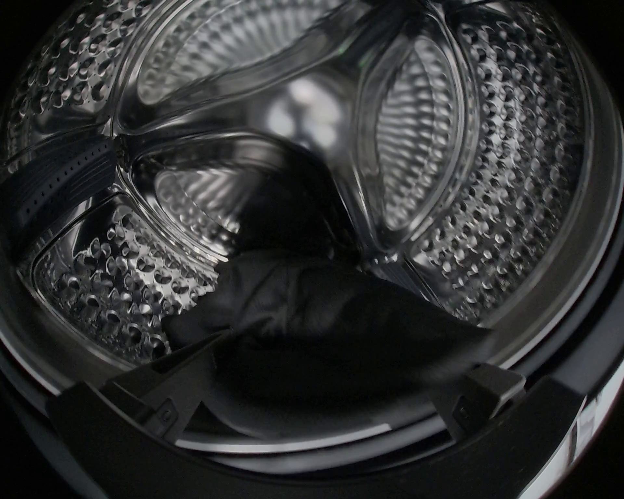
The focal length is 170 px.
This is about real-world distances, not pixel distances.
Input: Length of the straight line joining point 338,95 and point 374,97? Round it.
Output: 4 cm
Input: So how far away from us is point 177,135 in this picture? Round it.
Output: 13 cm
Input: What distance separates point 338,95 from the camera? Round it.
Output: 12 cm
